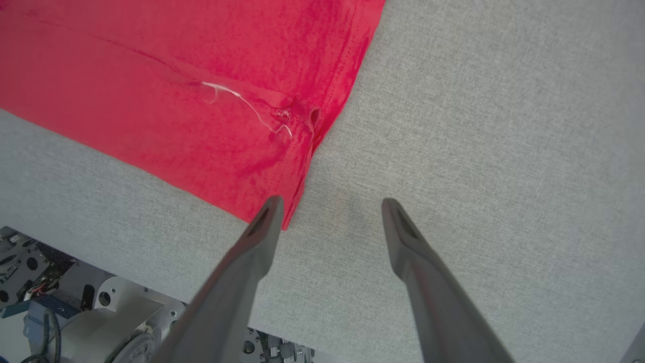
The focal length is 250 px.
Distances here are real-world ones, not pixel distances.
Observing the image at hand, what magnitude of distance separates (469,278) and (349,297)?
93 mm

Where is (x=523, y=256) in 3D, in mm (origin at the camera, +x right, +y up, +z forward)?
(153, -59, 184)

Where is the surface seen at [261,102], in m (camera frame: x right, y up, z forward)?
(-0.041, 0.053, 0.169)

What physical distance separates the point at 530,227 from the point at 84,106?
1.113 ft

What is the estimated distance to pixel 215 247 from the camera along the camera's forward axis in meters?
0.189

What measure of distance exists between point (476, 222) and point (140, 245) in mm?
259

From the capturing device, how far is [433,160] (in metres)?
0.174

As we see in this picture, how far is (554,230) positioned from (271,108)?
0.747 ft

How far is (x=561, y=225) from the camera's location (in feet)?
0.594

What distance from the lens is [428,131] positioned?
172 millimetres

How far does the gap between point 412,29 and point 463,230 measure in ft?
0.478

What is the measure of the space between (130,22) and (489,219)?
288 mm

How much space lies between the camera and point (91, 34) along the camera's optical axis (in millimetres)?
165

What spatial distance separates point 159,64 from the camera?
16.8 cm

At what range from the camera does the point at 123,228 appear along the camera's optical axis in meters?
0.191

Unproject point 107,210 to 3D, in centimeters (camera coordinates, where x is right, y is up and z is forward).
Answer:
(-16.7, -2.4, 18.8)

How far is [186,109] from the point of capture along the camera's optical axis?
172mm

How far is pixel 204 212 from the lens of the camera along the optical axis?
0.184 m

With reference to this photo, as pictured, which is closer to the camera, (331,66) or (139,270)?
(331,66)
